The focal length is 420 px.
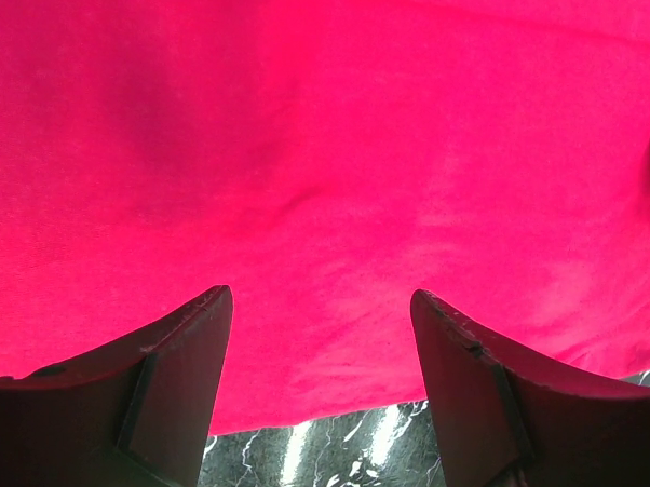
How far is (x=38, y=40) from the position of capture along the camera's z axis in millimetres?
131

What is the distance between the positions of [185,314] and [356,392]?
176 millimetres

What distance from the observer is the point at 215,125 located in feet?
0.532

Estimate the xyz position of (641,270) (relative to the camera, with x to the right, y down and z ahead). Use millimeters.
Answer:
(257, 22, 336)

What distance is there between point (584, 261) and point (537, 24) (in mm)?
176

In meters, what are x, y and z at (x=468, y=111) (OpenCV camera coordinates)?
(0.071, -0.065, 0.207)

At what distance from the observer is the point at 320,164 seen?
0.187 m

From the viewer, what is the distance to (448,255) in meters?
0.243

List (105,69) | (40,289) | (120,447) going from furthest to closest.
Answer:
1. (40,289)
2. (105,69)
3. (120,447)

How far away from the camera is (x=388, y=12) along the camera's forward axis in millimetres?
170

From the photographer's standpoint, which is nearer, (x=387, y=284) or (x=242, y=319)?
(x=242, y=319)

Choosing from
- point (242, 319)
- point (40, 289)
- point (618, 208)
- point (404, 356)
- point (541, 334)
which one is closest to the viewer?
point (40, 289)

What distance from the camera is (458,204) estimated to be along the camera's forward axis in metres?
0.230

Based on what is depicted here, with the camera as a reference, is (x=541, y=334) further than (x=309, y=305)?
Yes

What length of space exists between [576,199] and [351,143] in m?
0.171

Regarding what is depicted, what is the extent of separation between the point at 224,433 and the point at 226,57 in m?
0.190

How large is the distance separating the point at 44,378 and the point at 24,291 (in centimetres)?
11.7

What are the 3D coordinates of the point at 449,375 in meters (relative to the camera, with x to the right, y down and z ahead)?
(0.032, 0.034, 0.107)

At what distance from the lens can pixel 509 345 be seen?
0.309 feet

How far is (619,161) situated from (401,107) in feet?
0.576

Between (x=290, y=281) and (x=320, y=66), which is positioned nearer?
(x=320, y=66)

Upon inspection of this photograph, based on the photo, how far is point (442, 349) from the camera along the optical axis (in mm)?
114

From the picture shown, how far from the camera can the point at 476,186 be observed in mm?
230
